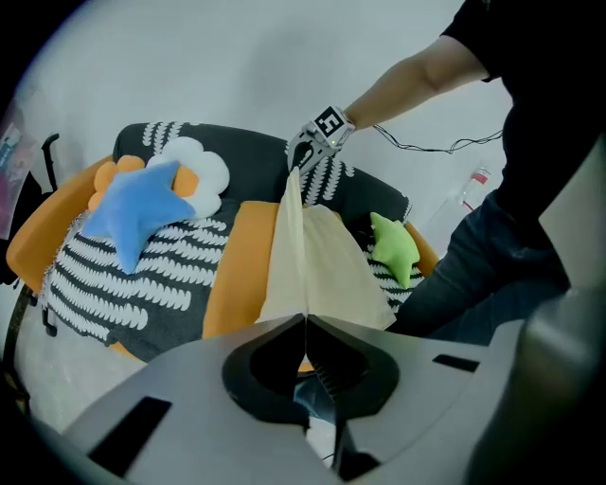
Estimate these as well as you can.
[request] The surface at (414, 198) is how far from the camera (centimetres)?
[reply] About 75.0 centimetres.
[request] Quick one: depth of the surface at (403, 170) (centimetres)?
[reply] Estimated at 63.8 centimetres.
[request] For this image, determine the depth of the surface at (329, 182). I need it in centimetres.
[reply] Approximately 57.4 centimetres.
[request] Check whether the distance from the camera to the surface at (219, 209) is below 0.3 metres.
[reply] No.
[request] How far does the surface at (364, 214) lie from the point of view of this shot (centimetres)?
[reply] 68.8 centimetres or so.
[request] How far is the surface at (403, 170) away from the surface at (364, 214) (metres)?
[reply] About 0.351 metres apart.
